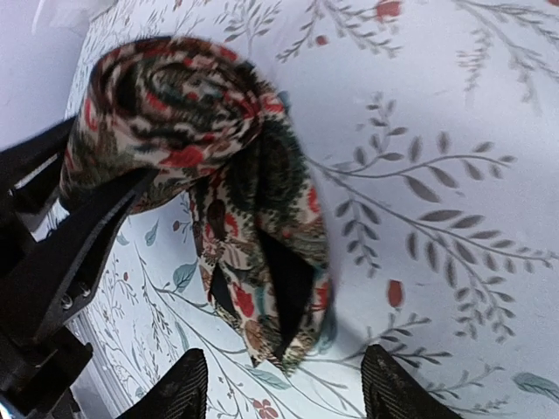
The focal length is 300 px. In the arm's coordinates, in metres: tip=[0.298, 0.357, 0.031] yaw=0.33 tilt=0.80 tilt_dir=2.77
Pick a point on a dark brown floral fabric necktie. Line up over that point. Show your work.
Dark brown floral fabric necktie: at (177, 106)
Going straight down, the gripper lands at: (312, 343)
Error right in the image ≈ -0.018 m
Error up in the image ≈ 0.084 m
Image right, in the arm's axes = (cos(yaw), sin(yaw)) = (cos(0.33), sin(0.33)) = (0.946, 0.324)
Image up, in the arm's axes = (-sin(yaw), cos(yaw)) = (-0.324, 0.946)
Move = error right × image right + error up × image up = -0.018 × (0.946, 0.324) + 0.084 × (-0.324, 0.946) = (-0.044, 0.074) m
Goal = tip + move = (0.298, 0.357) + (-0.044, 0.074) = (0.254, 0.431) m
Distance to move = √((-0.044)² + 0.074²) = 0.086 m
Lined up before moving (within 0.02 m)? 0.086 ≥ 0.02, so no
